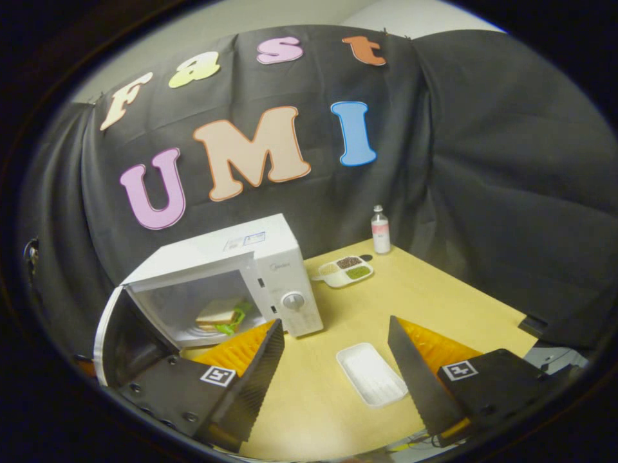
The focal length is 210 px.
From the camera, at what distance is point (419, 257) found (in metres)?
0.963

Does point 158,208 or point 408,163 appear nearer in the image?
point 158,208

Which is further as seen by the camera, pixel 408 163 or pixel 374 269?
pixel 408 163

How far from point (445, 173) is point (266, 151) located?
0.779 meters

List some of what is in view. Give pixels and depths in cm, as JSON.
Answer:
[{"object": "bottle", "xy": [380, 230], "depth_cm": 68.6}, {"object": "tray", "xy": [371, 374], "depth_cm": 25.8}]

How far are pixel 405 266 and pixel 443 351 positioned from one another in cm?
59.6

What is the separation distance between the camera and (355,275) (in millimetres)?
625

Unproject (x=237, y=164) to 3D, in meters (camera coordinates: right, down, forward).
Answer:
(-0.246, -0.259, 0.636)

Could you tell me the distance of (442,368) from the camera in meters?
0.056

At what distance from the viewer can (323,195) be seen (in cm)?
75.9

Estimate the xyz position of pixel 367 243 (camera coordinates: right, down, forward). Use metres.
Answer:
(0.251, 0.057, 0.848)

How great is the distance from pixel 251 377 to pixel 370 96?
958mm

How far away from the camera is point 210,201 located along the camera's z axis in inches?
26.14

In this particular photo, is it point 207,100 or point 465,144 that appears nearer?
point 207,100

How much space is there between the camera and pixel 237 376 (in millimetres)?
65

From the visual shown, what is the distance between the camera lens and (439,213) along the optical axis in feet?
2.863

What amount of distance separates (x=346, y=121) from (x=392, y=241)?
63.5cm

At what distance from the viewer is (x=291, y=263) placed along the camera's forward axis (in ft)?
1.160
